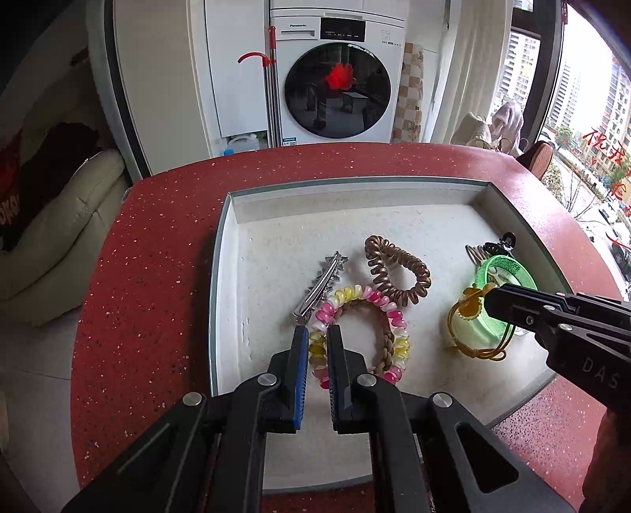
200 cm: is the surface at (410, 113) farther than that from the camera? No.
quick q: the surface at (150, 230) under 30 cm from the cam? Yes.
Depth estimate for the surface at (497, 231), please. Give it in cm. 21.6 cm.
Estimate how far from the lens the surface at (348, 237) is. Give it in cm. 20.3 cm.
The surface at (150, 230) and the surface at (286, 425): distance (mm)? 250 mm.
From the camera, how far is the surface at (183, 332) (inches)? 6.0 in.
